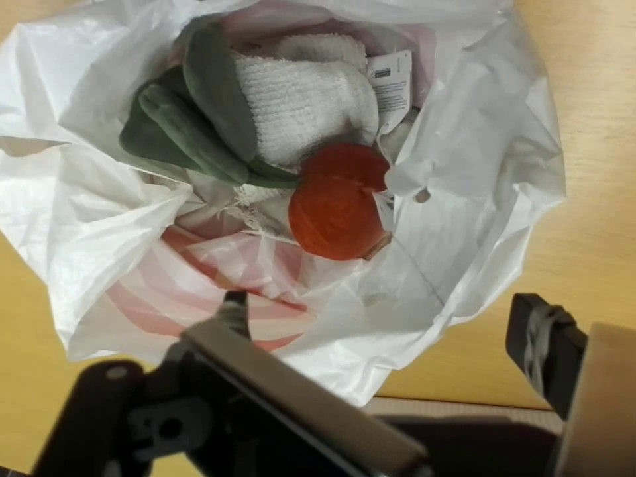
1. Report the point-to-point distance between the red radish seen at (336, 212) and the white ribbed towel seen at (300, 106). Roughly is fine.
0.07 meters
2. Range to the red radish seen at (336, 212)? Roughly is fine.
0.29 meters
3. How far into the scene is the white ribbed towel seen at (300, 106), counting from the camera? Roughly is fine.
0.30 meters
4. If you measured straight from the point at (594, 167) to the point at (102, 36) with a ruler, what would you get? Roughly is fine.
0.34 meters
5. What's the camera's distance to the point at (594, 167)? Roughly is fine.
0.36 meters
